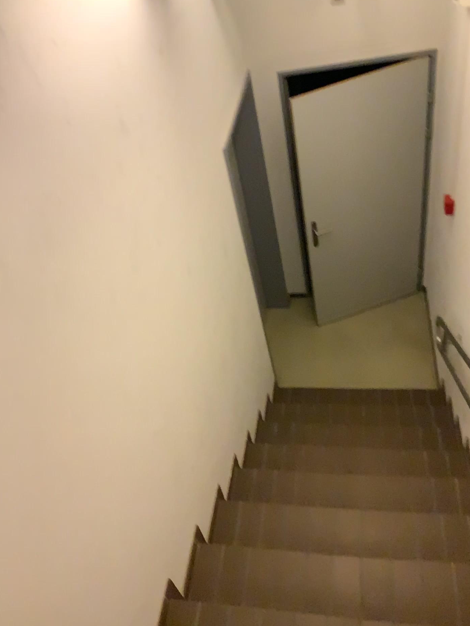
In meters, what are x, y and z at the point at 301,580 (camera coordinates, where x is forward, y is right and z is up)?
(2.03, 0.25, -1.00)

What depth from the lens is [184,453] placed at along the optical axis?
2021 mm

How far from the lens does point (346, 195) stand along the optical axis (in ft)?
12.5

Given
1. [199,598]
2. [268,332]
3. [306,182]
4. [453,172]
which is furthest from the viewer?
[268,332]

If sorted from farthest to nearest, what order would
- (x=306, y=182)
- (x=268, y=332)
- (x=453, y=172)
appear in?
(x=268, y=332), (x=306, y=182), (x=453, y=172)

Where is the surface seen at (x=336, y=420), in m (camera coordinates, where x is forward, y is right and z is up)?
(3.50, 0.66, -0.70)

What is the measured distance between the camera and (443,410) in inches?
139

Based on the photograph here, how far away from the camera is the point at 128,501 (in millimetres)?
1557

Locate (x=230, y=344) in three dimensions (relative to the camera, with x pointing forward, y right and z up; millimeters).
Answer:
(2691, -25, -159)

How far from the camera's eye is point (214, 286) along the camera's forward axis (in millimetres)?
2474

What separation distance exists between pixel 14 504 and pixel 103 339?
493 mm

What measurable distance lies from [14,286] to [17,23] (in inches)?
21.7

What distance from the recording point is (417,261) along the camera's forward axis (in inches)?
174

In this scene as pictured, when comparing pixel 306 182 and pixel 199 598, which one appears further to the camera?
pixel 306 182

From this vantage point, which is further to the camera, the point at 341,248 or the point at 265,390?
the point at 341,248

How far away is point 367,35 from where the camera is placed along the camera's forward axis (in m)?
3.30

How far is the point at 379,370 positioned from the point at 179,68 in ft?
9.47

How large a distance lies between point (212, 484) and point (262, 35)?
269 centimetres

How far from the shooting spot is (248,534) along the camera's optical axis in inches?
92.4

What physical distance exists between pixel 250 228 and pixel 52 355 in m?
3.12

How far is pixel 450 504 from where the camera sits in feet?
8.11

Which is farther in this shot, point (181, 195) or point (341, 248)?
point (341, 248)

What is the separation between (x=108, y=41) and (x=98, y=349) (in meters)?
0.88
